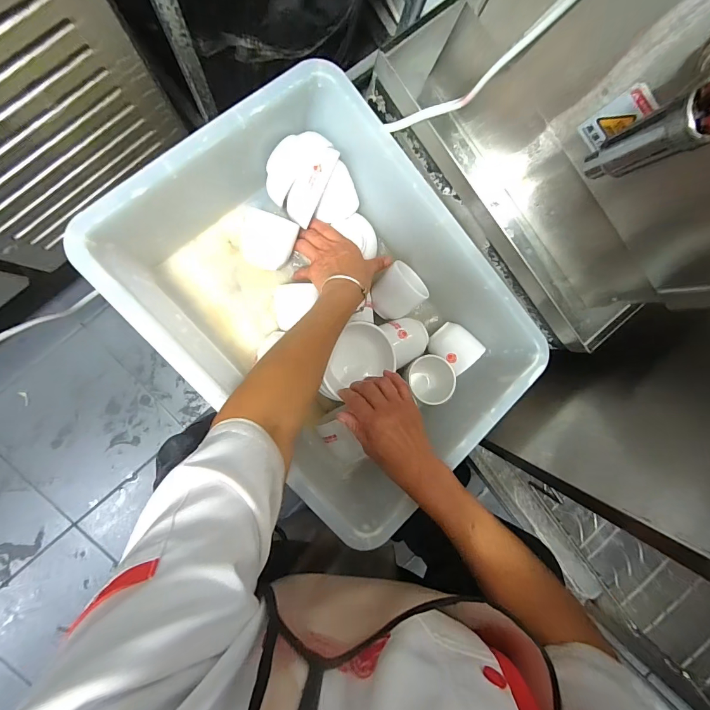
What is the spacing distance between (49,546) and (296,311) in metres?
0.77

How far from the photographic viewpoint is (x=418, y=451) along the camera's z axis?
1.325 feet

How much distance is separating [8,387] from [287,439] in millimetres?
747

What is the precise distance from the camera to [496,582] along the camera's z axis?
34.8 cm

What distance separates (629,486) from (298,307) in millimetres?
776

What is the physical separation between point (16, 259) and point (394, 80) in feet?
1.86

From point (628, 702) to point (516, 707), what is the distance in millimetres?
118

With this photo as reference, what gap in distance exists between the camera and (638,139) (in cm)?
19.0

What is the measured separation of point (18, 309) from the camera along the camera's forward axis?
0.63 metres

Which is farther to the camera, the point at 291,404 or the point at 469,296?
the point at 469,296

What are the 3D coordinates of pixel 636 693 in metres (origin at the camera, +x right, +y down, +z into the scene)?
(0.220, 0.264, 0.284)

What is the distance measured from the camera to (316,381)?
0.38 meters

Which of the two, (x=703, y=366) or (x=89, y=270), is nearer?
(x=89, y=270)

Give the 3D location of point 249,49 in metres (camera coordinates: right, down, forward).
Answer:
(-0.150, -0.436, 0.518)

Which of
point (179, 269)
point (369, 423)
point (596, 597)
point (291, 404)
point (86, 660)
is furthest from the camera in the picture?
point (596, 597)

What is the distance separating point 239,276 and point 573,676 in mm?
563

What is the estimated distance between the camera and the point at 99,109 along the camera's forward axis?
1.410ft

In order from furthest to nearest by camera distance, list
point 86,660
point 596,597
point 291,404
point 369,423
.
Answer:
point 596,597, point 369,423, point 291,404, point 86,660

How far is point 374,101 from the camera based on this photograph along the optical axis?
1.468 ft

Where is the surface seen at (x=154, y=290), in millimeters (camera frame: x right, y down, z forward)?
(-266, -86, 483)

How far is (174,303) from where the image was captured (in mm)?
500

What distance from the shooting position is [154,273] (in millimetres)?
500

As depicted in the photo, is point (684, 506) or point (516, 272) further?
point (684, 506)
